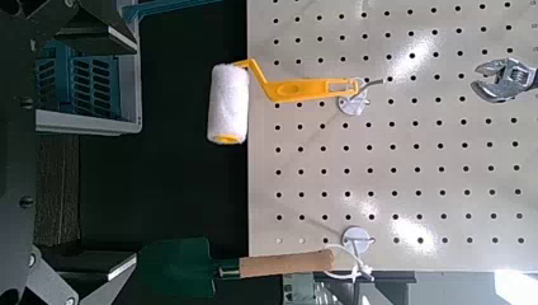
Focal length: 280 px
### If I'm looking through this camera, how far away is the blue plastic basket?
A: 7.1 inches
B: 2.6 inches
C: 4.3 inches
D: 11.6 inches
D

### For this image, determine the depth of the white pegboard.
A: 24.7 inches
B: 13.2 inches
B

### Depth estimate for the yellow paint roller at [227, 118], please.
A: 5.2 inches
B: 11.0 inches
B

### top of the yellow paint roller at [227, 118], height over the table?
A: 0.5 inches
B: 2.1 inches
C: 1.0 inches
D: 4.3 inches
D

